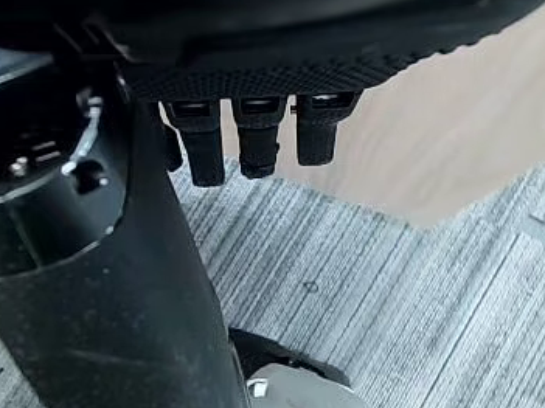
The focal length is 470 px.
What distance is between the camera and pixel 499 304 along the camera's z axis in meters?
0.62

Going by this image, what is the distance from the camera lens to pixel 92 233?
0.07 metres

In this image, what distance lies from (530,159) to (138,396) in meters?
0.33

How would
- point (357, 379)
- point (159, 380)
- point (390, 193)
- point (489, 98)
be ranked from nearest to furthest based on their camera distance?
point (159, 380), point (489, 98), point (390, 193), point (357, 379)

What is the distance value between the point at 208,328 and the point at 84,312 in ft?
0.10

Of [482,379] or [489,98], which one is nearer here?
[489,98]

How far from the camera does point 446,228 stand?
64.3 cm

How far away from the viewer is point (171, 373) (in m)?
0.09

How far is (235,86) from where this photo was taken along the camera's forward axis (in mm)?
74

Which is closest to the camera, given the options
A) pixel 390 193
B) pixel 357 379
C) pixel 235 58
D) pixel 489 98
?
pixel 235 58

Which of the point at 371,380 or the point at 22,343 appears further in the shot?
the point at 371,380

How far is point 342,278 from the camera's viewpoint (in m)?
0.64

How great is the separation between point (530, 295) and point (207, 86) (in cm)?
65.6

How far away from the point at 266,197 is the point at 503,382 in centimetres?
36.8

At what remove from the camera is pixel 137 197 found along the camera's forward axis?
0.236 feet

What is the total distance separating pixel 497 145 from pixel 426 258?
327 mm

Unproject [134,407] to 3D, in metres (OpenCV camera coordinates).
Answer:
(-0.027, 0.040, 0.088)

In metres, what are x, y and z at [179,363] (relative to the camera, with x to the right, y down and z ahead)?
(-0.018, 0.031, 0.088)

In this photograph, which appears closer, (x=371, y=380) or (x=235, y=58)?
(x=235, y=58)

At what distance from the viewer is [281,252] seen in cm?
64.1

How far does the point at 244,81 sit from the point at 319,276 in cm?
57.8

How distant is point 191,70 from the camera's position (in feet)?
0.22

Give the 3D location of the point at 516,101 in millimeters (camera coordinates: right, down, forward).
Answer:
(130, -55, 277)
